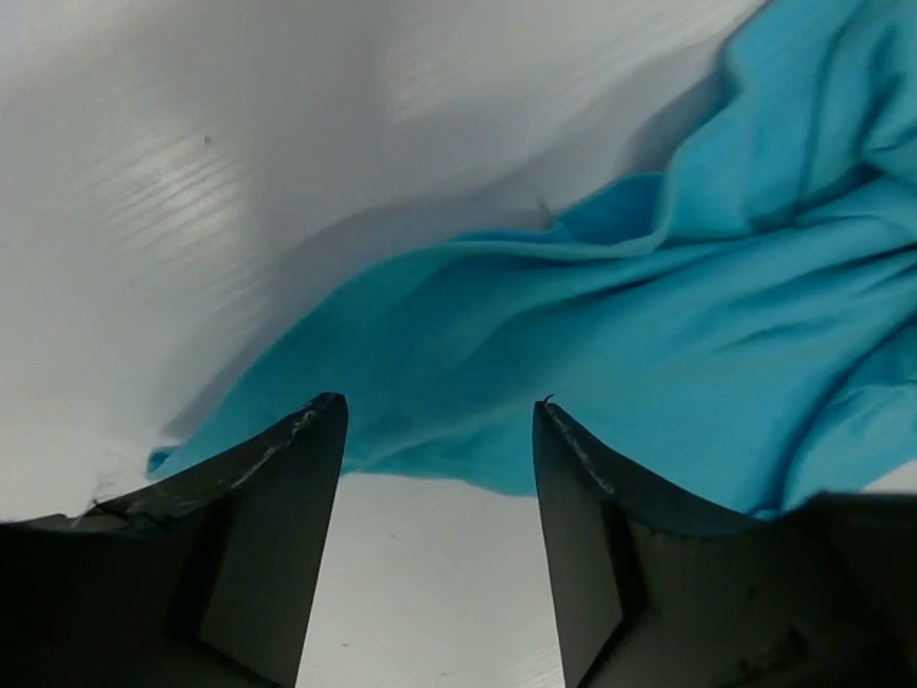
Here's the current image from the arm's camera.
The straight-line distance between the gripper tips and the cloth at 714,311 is 3.8 in.
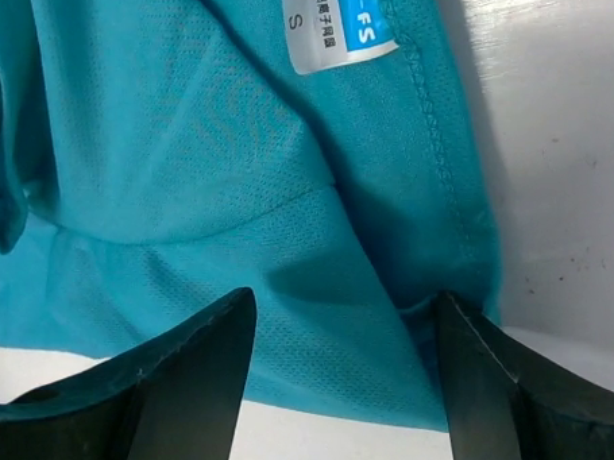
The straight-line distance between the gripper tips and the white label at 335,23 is 2.9 in.
